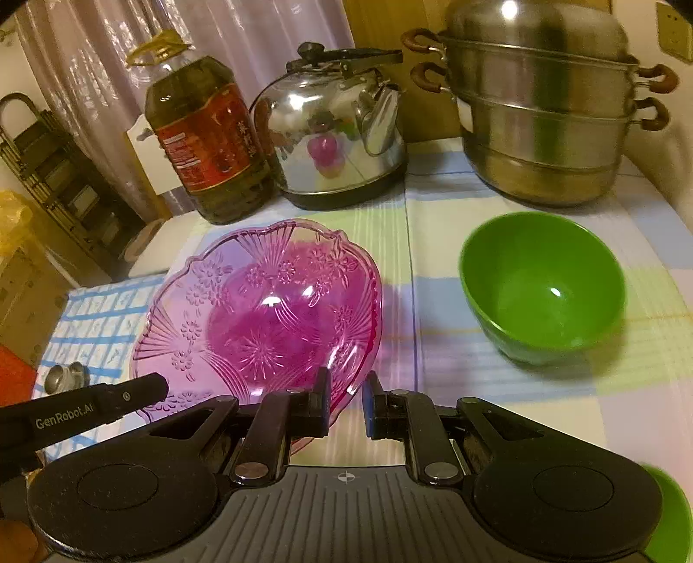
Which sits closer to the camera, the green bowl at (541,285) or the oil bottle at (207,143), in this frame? The green bowl
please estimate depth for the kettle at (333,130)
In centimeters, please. 39.3cm
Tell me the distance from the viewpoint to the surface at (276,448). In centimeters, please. 6.5cm
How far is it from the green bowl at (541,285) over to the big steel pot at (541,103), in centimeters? 20.4cm
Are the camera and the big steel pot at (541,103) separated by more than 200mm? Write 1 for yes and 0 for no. 1
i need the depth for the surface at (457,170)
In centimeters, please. 46.4cm
